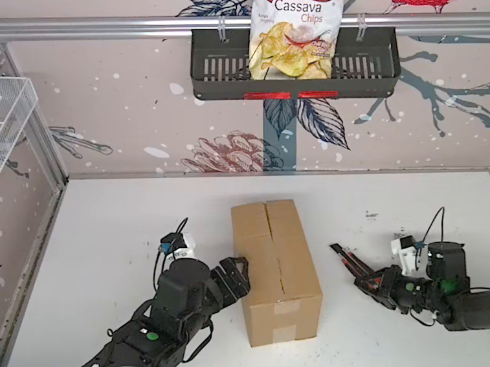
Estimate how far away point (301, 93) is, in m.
0.926
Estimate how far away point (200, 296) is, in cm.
65.1
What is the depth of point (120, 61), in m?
1.029
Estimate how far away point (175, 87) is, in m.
1.091
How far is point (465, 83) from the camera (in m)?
1.086
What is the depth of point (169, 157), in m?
1.246
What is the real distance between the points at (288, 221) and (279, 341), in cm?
23.5
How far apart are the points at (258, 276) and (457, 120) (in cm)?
68.0
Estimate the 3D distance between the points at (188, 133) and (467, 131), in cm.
71.0
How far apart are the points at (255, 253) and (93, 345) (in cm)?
37.7
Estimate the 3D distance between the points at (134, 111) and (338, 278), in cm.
62.3
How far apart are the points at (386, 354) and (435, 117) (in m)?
0.596
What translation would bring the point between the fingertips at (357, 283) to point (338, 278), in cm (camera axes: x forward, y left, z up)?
5.2, 3.2, 0.4
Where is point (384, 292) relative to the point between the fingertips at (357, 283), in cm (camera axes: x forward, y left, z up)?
-10.2, -2.8, -0.3
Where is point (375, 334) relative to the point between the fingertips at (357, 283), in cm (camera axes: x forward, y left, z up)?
-2.9, -2.9, -10.0
